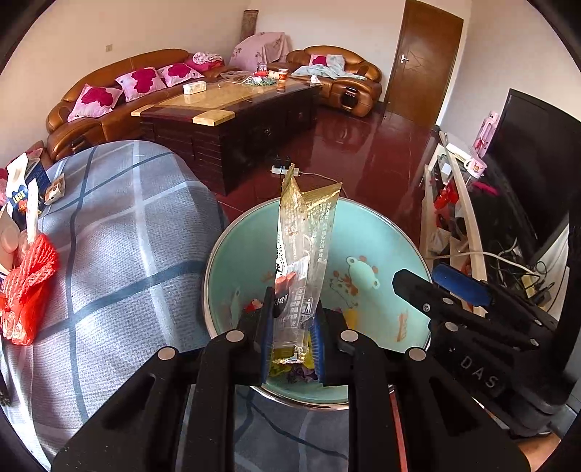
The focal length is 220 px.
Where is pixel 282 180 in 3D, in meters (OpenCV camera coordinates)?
(-0.049, -0.336, 1.267)

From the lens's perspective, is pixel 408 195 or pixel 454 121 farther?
pixel 454 121

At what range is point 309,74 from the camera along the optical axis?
214.5 centimetres

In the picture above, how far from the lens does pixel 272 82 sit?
133.7cm

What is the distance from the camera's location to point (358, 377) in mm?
56

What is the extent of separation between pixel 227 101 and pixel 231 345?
49.43 inches

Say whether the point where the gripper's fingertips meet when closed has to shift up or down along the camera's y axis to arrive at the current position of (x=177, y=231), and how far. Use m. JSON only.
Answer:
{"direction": "up", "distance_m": 0.041}

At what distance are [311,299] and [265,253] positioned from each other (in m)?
0.18

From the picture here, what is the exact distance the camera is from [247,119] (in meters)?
1.00

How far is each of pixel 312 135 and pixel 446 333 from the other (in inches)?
75.25

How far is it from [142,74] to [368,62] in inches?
109.24

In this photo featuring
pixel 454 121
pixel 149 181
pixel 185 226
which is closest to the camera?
pixel 185 226

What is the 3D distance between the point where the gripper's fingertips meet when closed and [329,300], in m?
0.27

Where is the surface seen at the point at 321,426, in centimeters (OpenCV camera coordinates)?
(4.8, 29.4, 25.8)

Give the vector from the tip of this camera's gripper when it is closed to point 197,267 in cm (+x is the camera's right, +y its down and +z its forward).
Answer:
(-7.7, -1.1, 4.3)

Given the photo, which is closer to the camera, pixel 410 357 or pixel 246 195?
pixel 410 357

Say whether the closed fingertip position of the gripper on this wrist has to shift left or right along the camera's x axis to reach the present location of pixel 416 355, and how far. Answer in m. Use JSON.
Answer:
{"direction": "right", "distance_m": 0.044}

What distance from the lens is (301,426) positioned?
0.825ft

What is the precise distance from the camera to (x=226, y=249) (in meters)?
0.21

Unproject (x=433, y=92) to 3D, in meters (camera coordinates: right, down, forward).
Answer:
(2.182, -2.240, 2.341)

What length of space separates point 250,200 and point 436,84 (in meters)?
3.40

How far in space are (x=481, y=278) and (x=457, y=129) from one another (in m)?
2.61

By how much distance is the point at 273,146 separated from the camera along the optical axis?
137.0cm

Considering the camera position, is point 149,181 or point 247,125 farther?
point 247,125

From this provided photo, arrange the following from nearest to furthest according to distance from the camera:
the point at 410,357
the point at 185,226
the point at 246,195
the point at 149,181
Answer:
the point at 410,357, the point at 185,226, the point at 149,181, the point at 246,195

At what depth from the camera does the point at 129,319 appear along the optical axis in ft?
0.42

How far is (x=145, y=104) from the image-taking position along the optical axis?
4.498 ft
